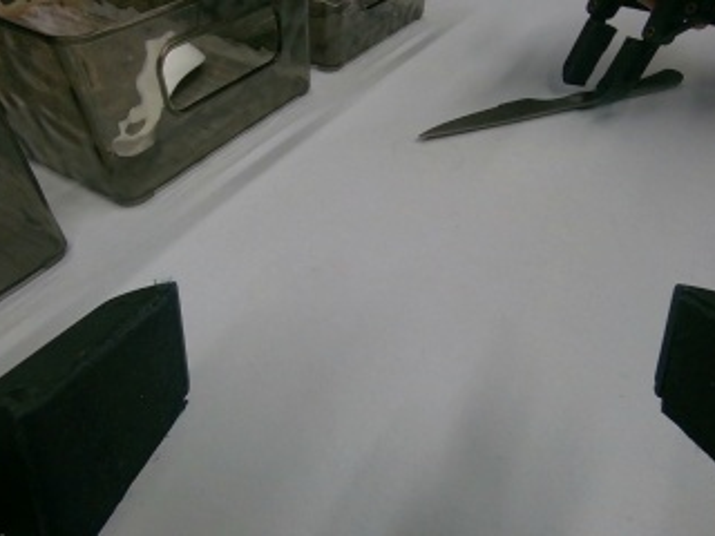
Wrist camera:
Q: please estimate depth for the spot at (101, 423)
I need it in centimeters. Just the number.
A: 6.9
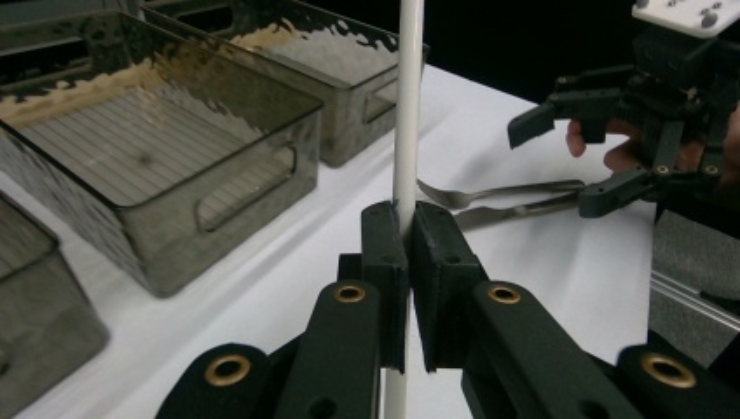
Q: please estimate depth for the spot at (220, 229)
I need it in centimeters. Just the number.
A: 23.9
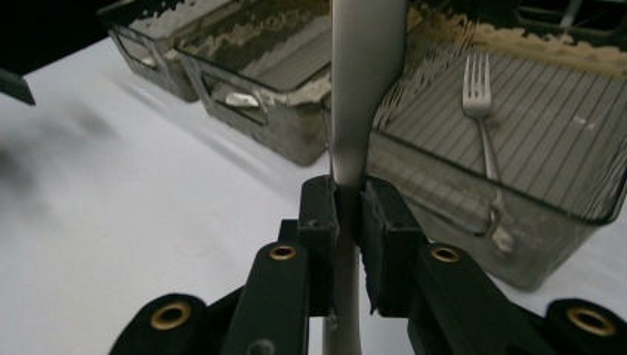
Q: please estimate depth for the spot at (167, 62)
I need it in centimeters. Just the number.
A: 32.8
